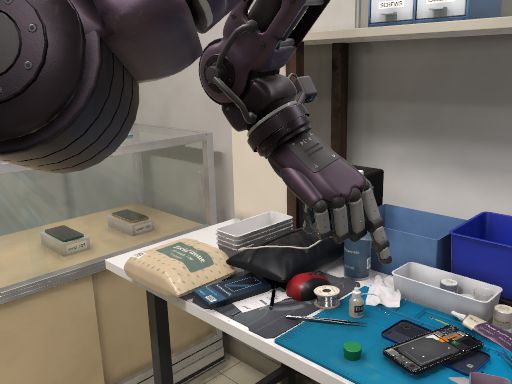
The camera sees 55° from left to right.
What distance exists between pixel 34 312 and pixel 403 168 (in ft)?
3.76

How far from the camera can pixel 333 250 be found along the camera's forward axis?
3.751ft

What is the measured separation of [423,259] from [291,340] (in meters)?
0.36

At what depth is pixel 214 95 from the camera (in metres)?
0.47

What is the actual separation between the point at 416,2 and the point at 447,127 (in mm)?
381

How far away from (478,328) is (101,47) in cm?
83.3

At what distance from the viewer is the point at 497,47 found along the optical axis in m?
1.15

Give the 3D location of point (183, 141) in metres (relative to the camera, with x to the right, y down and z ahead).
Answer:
(-0.254, -0.177, 1.717)

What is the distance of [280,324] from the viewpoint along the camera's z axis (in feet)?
2.98

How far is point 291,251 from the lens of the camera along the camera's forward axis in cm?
107.3

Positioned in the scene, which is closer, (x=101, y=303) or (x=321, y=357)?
(x=321, y=357)

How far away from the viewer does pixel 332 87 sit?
1.42 metres

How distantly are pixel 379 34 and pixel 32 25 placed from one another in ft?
3.13

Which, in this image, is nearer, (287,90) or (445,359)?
(287,90)

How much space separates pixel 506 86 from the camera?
1149 mm

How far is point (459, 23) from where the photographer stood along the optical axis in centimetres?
93.6

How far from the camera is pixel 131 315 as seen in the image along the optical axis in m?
1.71

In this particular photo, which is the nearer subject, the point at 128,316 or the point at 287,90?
the point at 287,90

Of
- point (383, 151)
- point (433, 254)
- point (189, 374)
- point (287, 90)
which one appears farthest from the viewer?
point (189, 374)

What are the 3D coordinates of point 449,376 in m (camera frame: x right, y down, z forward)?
(0.294, 0.280, 0.745)

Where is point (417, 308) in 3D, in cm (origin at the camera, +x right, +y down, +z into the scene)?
(31.2, 22.5, 95.0)

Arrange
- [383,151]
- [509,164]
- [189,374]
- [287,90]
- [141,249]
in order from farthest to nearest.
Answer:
[189,374] > [383,151] > [141,249] > [509,164] > [287,90]

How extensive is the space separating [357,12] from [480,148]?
48.3 centimetres
